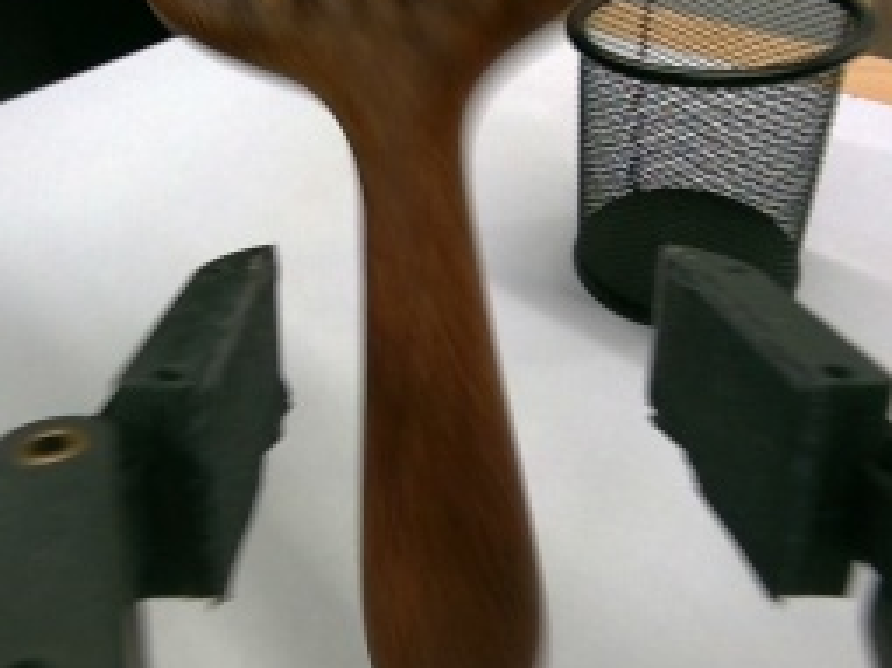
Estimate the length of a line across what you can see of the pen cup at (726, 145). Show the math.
True span ≈ 7.4 cm
Opposite edges: (579, 150), (823, 143)
Span in the image = sqrt((823 - 579)^2 + (150 - 143)^2) = 244 px
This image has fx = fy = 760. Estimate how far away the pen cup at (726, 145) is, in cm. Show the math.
Distance from the camera = focal length * true span / span in the image = 760 * 7.4 / 244 = 23.0 cm
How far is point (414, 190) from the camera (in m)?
0.11
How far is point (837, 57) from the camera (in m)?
0.21
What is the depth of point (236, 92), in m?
0.47
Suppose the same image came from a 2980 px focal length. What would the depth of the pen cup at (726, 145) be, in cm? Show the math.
Distance from the camera = focal length * true span / span in the image = 2980 * 7.4 / 244 = 90.4 cm
